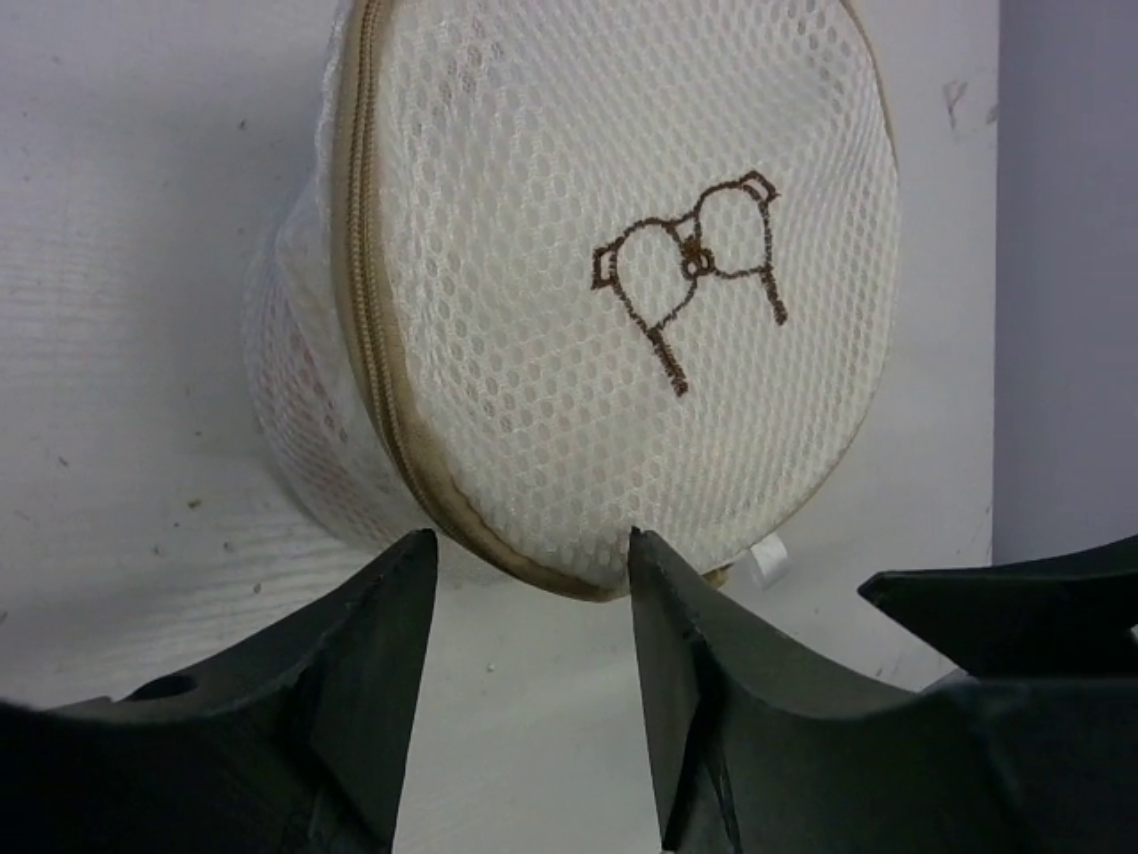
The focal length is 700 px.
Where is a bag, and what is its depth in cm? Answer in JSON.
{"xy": [571, 303], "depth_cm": 13.6}
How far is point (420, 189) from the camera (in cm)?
11.8
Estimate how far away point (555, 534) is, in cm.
14.2
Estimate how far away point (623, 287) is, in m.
0.14
